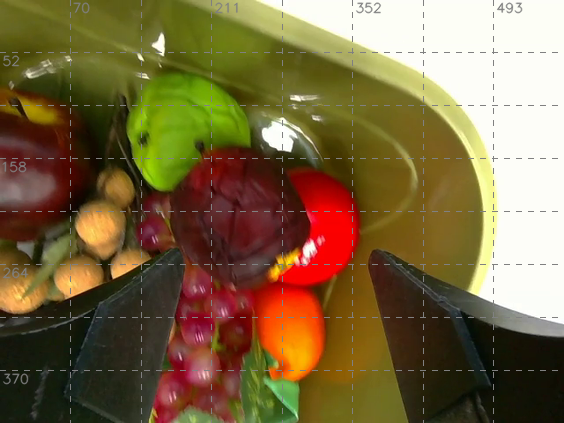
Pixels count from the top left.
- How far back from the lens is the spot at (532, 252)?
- approx. 37.7cm
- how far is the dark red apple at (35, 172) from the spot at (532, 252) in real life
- approx. 45.5cm
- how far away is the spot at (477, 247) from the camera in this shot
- approx. 14.8cm
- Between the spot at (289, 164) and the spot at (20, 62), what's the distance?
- approx. 17.4cm
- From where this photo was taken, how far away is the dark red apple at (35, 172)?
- approx. 16.7cm
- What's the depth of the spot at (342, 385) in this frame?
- approx. 22.2cm
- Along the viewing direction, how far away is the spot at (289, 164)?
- approx. 25.3cm
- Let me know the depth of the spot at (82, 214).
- approx. 17.8cm
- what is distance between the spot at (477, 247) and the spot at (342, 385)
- approx. 13.0cm
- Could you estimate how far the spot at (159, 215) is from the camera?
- approx. 20.2cm
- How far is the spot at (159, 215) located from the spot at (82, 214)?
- approx. 4.0cm
